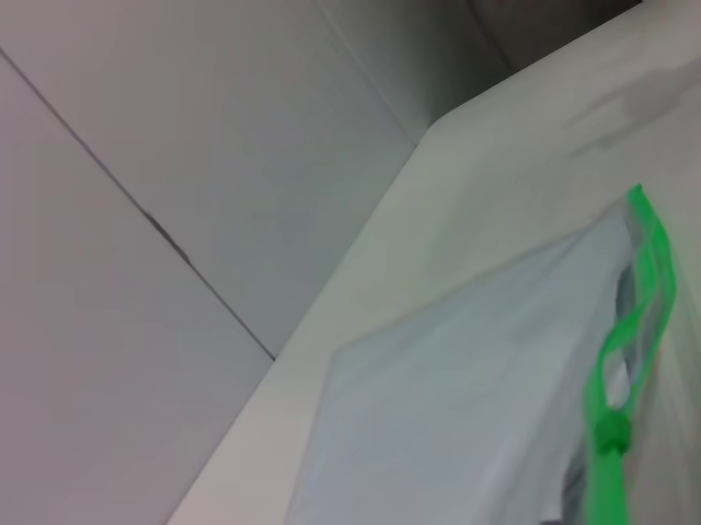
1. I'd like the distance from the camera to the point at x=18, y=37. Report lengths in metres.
0.492 meters.
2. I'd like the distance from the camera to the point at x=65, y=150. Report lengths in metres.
0.495 meters.
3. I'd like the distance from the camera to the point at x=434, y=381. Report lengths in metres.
0.388 meters.
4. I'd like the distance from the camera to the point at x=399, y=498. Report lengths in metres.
0.328 meters.
